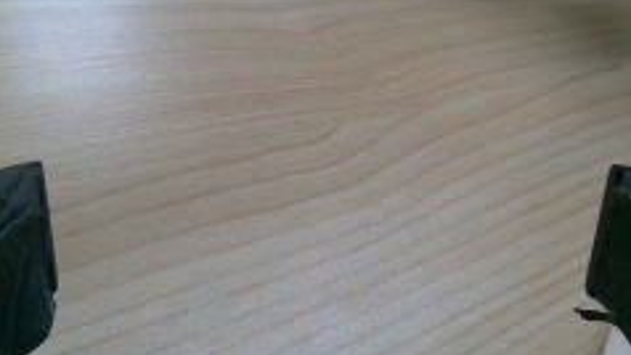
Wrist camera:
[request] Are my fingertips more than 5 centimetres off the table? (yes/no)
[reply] no
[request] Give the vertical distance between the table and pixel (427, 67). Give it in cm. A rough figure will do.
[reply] 0 centimetres
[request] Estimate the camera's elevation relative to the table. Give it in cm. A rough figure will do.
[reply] 11 centimetres
